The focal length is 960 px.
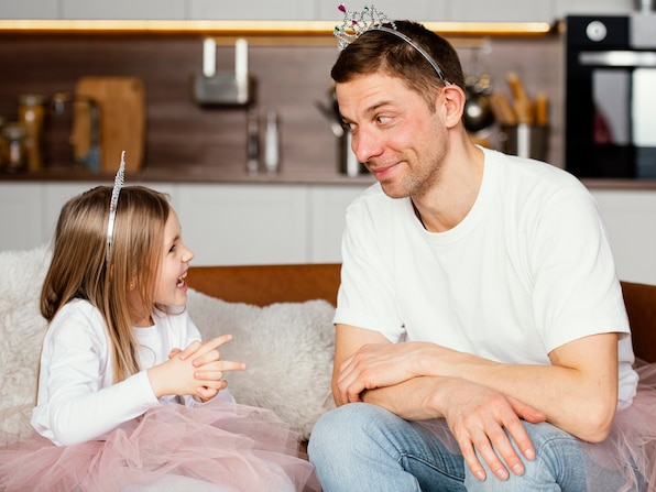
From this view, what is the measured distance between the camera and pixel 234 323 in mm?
2144

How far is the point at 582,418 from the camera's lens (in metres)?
1.47

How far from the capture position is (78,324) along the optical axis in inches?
67.0

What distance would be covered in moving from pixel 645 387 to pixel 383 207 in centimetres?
60

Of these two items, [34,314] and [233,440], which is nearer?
[233,440]

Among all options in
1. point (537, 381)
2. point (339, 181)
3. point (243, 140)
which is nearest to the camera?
point (537, 381)

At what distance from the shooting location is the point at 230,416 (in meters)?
1.68

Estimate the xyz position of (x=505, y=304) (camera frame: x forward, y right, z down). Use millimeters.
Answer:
(1736, 321, 105)

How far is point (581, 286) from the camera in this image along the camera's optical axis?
1528mm

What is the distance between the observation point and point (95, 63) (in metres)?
4.41

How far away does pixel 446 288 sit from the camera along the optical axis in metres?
1.81

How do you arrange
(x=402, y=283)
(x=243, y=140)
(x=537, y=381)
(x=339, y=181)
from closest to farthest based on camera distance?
(x=537, y=381), (x=402, y=283), (x=339, y=181), (x=243, y=140)

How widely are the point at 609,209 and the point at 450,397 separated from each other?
2383 mm

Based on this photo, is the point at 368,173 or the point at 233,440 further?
the point at 368,173

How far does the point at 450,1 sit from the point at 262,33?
0.86 meters

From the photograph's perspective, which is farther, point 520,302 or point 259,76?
point 259,76

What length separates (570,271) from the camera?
61.0 inches

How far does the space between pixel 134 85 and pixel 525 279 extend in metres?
3.02

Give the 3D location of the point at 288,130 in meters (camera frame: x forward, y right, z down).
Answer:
(4.41, -0.18, -0.53)

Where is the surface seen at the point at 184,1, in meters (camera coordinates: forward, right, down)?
(4.01, -0.60, -1.02)

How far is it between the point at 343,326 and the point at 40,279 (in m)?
0.68

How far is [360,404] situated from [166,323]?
49cm

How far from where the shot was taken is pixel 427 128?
1.73 m
